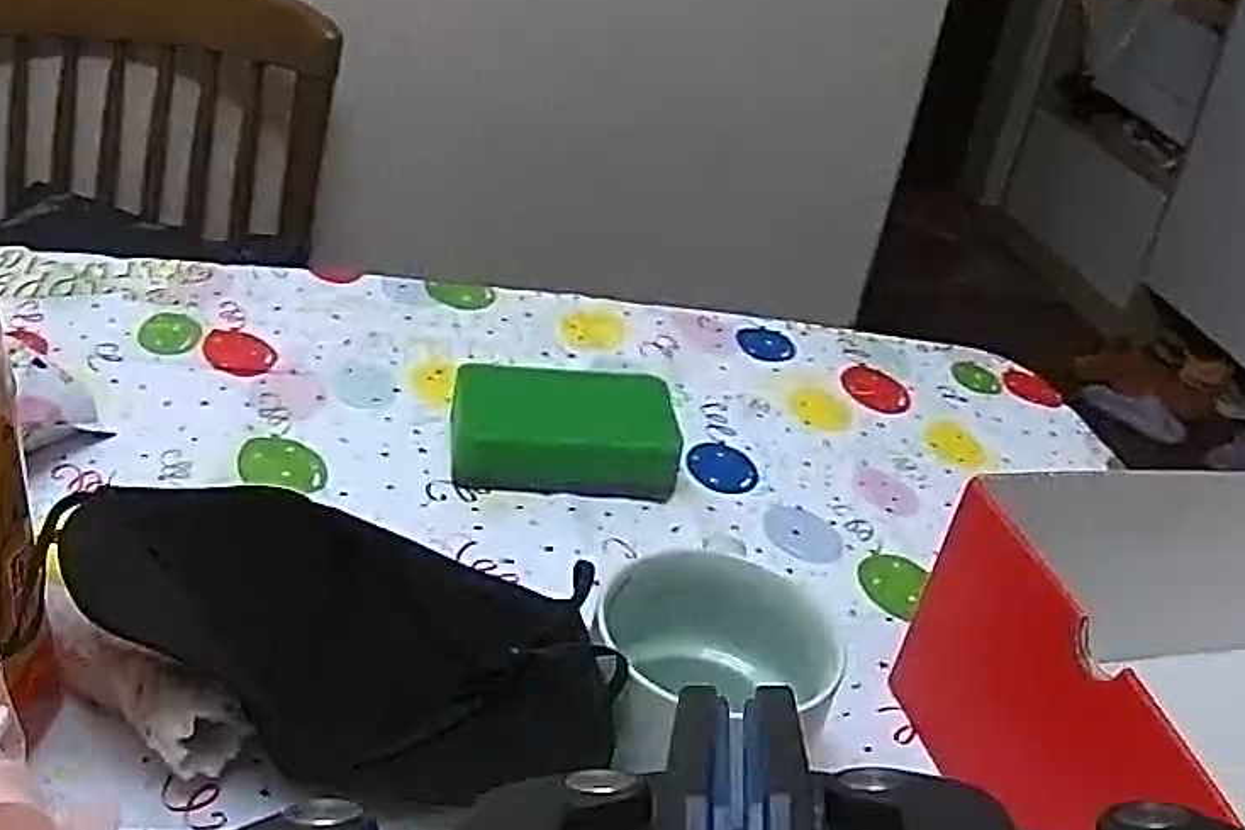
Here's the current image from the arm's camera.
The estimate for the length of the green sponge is 10.4 cm.
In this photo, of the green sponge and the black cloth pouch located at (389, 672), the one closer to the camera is the black cloth pouch.
